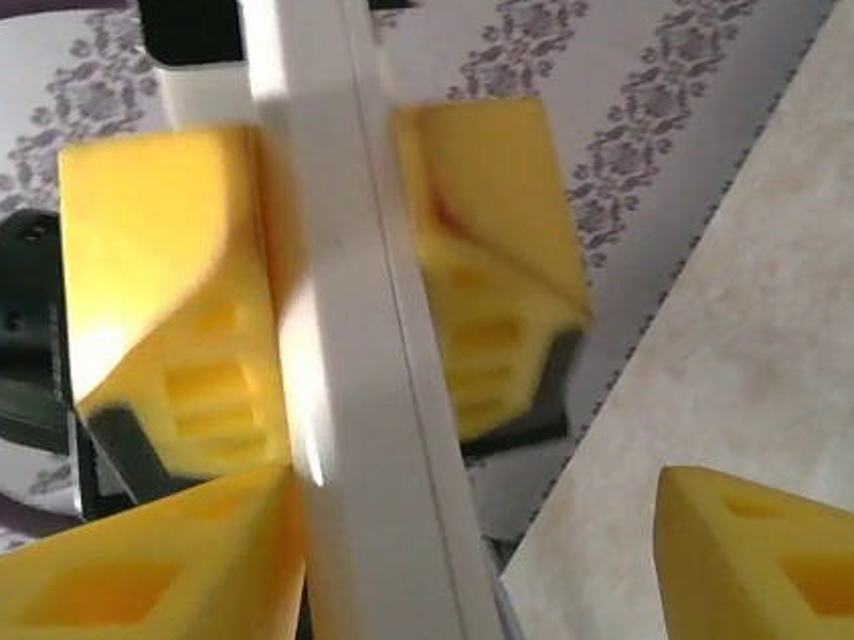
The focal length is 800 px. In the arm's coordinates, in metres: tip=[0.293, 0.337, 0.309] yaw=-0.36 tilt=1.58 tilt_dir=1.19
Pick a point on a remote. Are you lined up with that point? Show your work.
Remote: pixel (306, 75)
Where the gripper would land if lowered straight down: (483, 506)
Offset right in the picture ≈ 0.026 m (as if seen from straight overhead; perspective puts the point's pixel left of the landing spot)
Offset up in the picture ≈ 0.025 m
Picture right, in the arm's axes = (cos(yaw), sin(yaw)) = (cos(-0.36), sin(-0.36)) = (0.936, -0.352)
Picture up, in the arm's axes = (-sin(yaw), cos(yaw)) = (0.352, 0.936)
Move = offset right × picture right + offset up × picture up = 0.026 × (0.936, -0.352) + 0.025 × (0.352, 0.936) = (0.033, 0.014) m
New position = tip + move = (0.293, 0.337) + (0.033, 0.014) = (0.326, 0.351) m
Length of the move = √(0.033² + 0.014²) = 0.036 m
Lined up (within 0.02 m)? 0.036 ≥ 0.02, so no
